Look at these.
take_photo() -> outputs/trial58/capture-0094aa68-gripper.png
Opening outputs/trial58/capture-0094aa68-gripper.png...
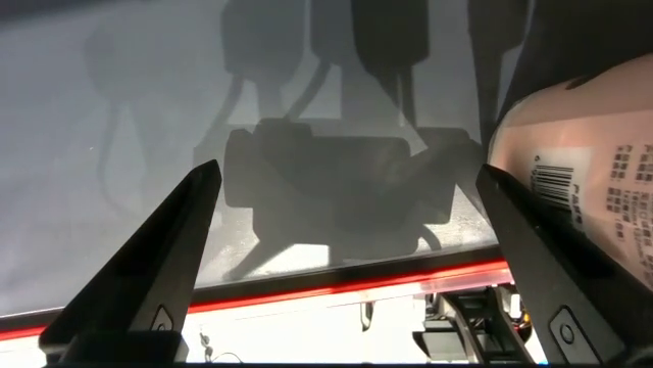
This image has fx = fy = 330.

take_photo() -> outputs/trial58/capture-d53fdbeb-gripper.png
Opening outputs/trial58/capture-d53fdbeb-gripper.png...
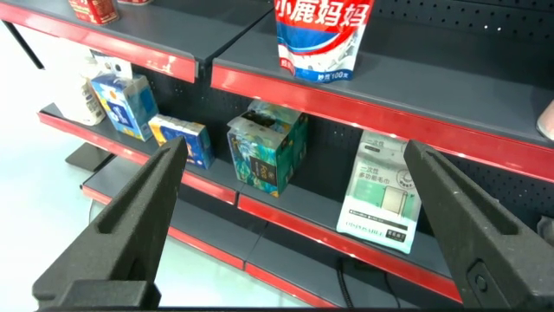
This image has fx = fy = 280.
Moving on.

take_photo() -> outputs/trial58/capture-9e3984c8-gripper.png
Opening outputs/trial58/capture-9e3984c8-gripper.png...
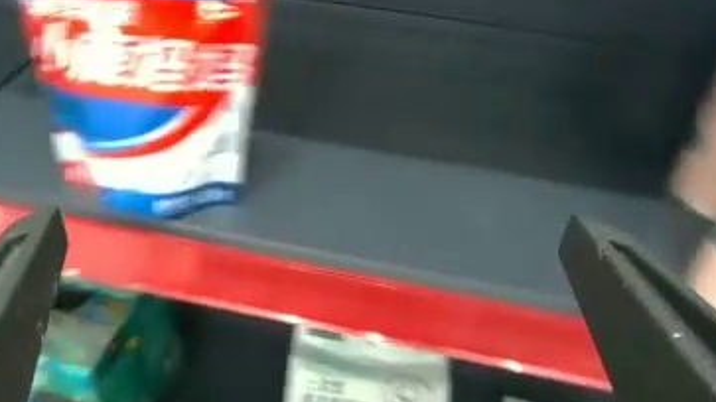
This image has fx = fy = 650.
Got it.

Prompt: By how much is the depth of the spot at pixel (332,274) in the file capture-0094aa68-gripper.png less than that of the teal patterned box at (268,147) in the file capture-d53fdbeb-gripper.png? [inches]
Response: 18.1 inches

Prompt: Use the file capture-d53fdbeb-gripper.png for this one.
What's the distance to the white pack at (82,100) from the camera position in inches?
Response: About 34.3 inches

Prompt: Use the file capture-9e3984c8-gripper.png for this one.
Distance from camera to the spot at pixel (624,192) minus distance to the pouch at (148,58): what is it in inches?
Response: About 5.5 inches

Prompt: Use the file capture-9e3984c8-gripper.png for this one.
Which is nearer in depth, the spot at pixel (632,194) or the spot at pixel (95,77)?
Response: The spot at pixel (95,77)

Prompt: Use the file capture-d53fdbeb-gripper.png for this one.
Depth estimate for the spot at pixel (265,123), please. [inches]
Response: About 26.0 inches

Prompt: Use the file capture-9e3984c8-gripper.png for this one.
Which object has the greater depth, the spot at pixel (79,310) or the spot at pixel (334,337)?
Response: The spot at pixel (334,337)

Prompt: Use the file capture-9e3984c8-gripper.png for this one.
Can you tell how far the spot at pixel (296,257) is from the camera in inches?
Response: About 15.3 inches

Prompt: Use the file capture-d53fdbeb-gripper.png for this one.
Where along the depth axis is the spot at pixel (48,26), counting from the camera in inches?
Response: About 24.0 inches

